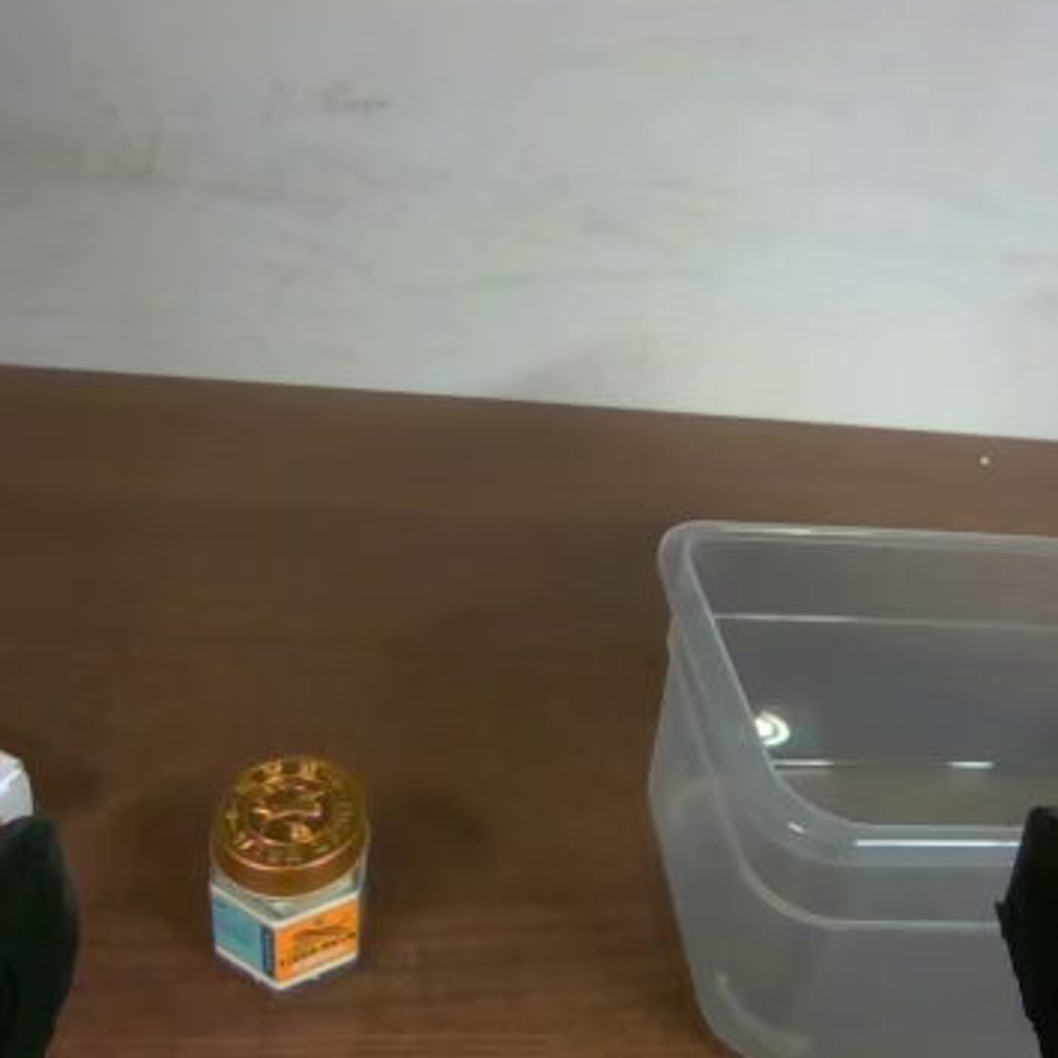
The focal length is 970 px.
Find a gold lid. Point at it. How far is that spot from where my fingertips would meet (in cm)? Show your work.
Where the fingertips would meet: pixel (542, 865), depth ≈ 9.5 cm
Gold lid: pixel (291, 823), depth ≈ 24.5 cm
Ahead = object depth - fingertip depth = 24.5 - 9.5 = 15.0 cm
Right of the fingertips ≈ -6.5 cm
Down from the fingertips ≈ 4.2 cm
Total distance = √(ahead² + right² + down²) = √(15.0² + (-6.5)² + 4.2²) = 16.9 cm
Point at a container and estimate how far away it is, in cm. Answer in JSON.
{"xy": [969, 673], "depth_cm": 34.8}
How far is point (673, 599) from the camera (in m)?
0.279
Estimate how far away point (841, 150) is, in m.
0.577
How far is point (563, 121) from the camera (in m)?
0.555
